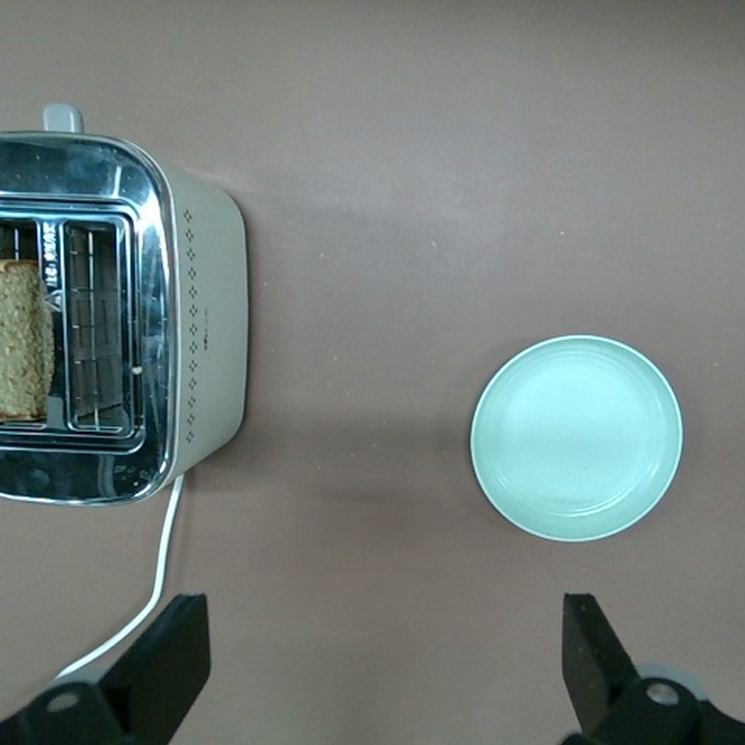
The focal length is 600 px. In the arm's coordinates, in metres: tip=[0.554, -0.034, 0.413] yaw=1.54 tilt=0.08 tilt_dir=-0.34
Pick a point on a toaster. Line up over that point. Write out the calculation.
Toaster: at (135, 241)
Spot straight below the gripper: (425, 373)
Error right in the image ≈ -0.181 m
Error up in the image ≈ 0.117 m
Image right, in the arm's axes = (cos(yaw), sin(yaw)) = (cos(1.54), sin(1.54)) = (0.031, 1.000)
Image up, in the arm's axes = (-sin(yaw), cos(yaw)) = (-1.000, 0.031)
Move = error right × image right + error up × image up = -0.181 × (0.031, 1.000) + 0.117 × (-1.000, 0.031) = (-0.123, -0.177) m
Target = tip + move = (0.554, -0.034) + (-0.123, -0.177) = (0.431, -0.211) m
Distance to move = √((-0.123)² + (-0.177)²) = 0.216 m
Lined up to begin with (within 0.02 m)? 0.216 ≥ 0.02, so no
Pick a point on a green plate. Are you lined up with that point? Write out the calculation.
Green plate: at (578, 422)
Spot straight below the gripper: (425, 373)
Error right in the image ≈ 0.147 m
Error up in the image ≈ -0.050 m
Image right, in the arm's axes = (cos(yaw), sin(yaw)) = (cos(1.54), sin(1.54)) = (0.031, 1.000)
Image up, in the arm's axes = (-sin(yaw), cos(yaw)) = (-1.000, 0.031)
Move = error right × image right + error up × image up = 0.147 × (0.031, 1.000) + (-0.050) × (-1.000, 0.031) = (0.055, 0.145) m
Target = tip + move = (0.554, -0.034) + (0.055, 0.145) = (0.609, 0.111) m
Distance to move = √(0.055² + 0.145²) = 0.155 m
Lined up (within 0.02 m)? 0.155 ≥ 0.02, so no
